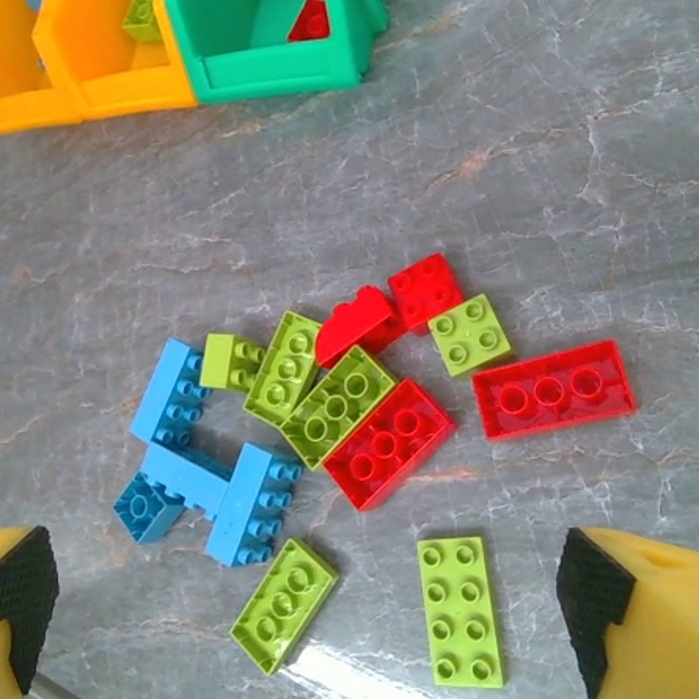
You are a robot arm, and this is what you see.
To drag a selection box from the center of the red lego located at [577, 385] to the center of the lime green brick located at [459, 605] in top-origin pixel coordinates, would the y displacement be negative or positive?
Positive.

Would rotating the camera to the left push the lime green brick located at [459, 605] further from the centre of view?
Yes.

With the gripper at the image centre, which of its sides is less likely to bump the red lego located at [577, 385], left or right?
Left.

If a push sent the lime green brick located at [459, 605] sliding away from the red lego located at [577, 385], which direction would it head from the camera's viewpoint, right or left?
Left.

